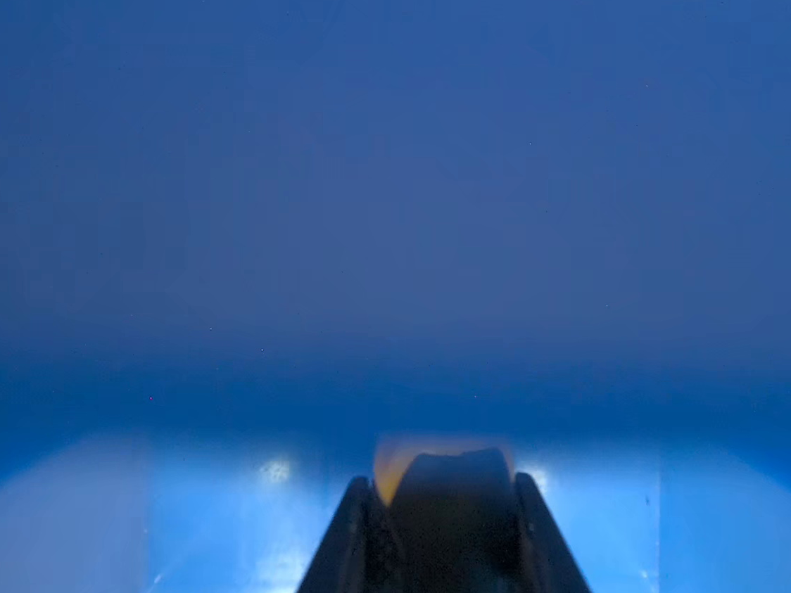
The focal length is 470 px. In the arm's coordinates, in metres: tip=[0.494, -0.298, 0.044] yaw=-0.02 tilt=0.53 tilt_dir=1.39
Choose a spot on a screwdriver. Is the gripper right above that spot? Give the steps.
Screwdriver: pixel (452, 520)
Going straight down, the gripper lands at: (444, 508)
Error right in the picture: about 0.000 m
Error up in the picture: about 0.007 m (measured parallel to the ground, though from here the point appears below the landing spot)
Picture right, in the arm's axes = (cos(yaw), sin(yaw)) = (cos(-0.02), sin(-0.02)) = (1.000, -0.020)
Picture up, in the arm's axes = (-sin(yaw), cos(yaw)) = (0.020, 1.000)
Move = error right * picture right + error up * picture up = 0.000 * (1.000, -0.020) + 0.007 * (0.020, 1.000) = (0.000, 0.007) m
Goal = tip + move = (0.494, -0.298) + (0.000, 0.007) = (0.494, -0.291) m
Distance to move = sqrt(0.000^2 + 0.007^2) = 0.007 m
Lined up (within 0.02 m)? 0.007 < 0.02, so yes
